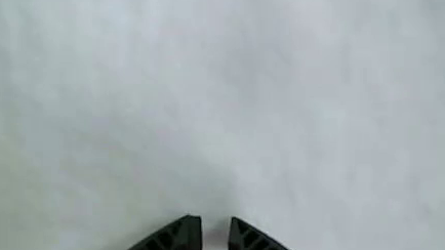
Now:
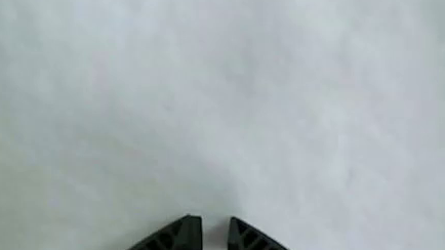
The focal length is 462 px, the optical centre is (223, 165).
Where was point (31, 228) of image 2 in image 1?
[32, 231]
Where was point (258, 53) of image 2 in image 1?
[258, 56]
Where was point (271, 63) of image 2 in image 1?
[270, 65]
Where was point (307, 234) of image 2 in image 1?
[306, 234]
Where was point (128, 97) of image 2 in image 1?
[129, 100]
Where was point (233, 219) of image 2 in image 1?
[233, 219]
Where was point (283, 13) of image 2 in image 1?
[282, 17]
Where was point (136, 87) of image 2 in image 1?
[137, 90]
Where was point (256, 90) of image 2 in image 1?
[256, 92]
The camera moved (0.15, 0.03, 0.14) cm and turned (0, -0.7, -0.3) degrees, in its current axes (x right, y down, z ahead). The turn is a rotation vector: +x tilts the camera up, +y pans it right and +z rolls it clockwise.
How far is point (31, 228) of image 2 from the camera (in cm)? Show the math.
Match in image 1: (32, 231)
Lens distortion: small
Corrected for the turn = (32, 231) rotated by (0, 0.7, 0.3) degrees = (38, 230)
Parallax in x = 38 - 31 = 7 px, too small to triangulate
Depth: about 12.8 cm
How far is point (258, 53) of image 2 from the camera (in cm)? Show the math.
Match in image 1: (258, 56)
Lens distortion: small
Corrected for the turn = (258, 56) rotated by (0, 0.7, 0.3) degrees = (264, 56)
Parallax in x = 264 - 258 = 6 px, too small to triangulate
Depth: about 11.4 cm
